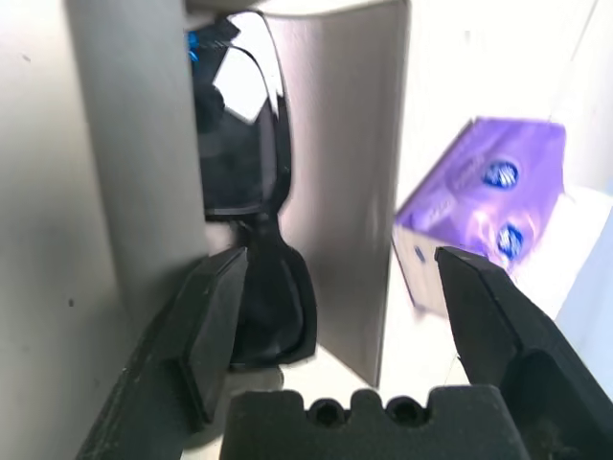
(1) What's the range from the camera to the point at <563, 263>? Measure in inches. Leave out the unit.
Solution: 9.0
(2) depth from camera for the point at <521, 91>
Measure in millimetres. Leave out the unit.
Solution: 333
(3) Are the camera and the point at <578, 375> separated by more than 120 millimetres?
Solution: No.
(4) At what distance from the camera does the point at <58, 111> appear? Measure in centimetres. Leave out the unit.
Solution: 10.3
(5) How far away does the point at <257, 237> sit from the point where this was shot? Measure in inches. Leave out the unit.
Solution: 5.7
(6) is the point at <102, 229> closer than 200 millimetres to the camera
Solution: Yes.
